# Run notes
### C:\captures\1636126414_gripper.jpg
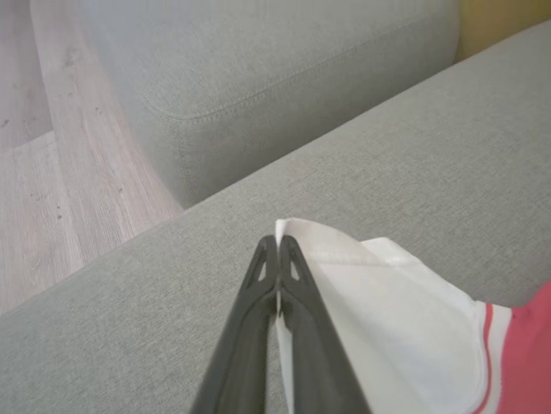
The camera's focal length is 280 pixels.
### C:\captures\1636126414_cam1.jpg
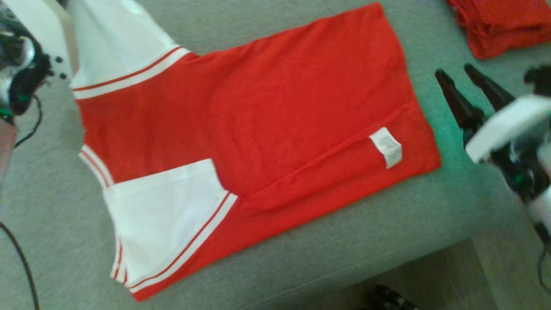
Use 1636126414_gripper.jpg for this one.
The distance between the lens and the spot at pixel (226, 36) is 380 mm.
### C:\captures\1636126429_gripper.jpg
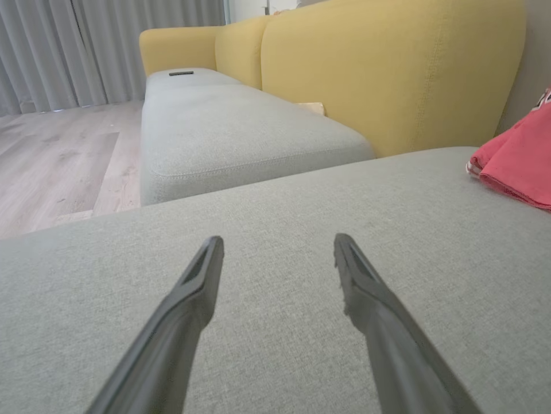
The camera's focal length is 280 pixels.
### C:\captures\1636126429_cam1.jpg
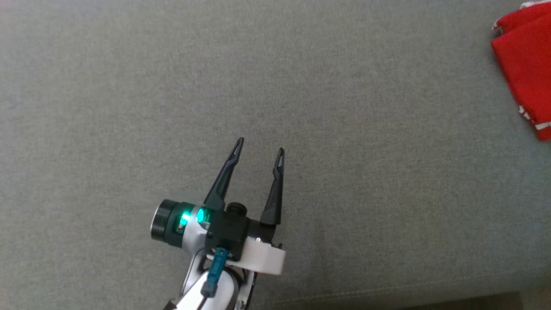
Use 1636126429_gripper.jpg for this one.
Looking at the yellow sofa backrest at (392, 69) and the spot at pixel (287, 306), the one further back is the yellow sofa backrest at (392, 69).
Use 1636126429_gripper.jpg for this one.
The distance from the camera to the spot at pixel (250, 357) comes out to 169 mm.
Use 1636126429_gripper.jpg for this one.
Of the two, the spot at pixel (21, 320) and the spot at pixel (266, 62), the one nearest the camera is the spot at pixel (21, 320).
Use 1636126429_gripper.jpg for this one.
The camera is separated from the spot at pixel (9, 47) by 2660 mm.
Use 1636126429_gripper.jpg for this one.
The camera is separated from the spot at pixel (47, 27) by 2687 mm.
